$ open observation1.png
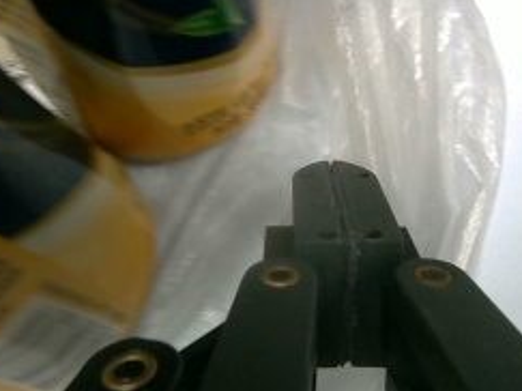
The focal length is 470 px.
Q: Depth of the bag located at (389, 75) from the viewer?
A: Its depth is about 12.0 cm.
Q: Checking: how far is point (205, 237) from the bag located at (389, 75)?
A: Approximately 6.4 cm.
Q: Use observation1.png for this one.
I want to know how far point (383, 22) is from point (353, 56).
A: That's roughly 1.5 cm.
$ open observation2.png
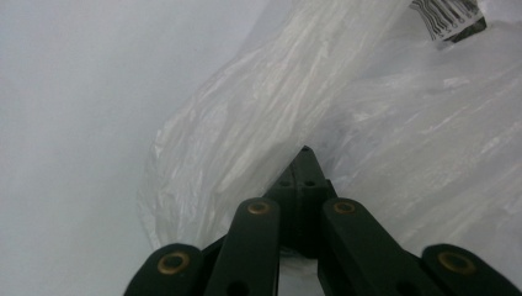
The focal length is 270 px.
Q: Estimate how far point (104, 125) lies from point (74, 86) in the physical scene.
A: I'd say 2.8 cm.
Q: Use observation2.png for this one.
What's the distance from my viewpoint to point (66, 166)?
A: About 12.9 cm from the camera.
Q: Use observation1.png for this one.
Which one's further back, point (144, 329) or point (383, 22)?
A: That's point (383, 22).
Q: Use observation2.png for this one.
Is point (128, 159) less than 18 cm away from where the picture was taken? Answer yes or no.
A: yes
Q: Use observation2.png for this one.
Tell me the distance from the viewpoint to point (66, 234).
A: 12.4 cm or so.
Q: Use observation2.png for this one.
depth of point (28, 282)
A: Roughly 12.3 cm from the viewpoint.
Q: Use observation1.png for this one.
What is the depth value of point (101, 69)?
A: About 9.0 cm from the camera.
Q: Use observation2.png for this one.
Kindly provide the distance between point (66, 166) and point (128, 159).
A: That's roughly 3.0 cm.
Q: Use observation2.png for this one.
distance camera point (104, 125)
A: Maybe 12.9 cm.
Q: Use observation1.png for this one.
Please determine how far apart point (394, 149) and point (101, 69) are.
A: Looks like 6.8 cm.
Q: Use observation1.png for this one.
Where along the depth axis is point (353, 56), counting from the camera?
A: It's about 12.3 cm away.
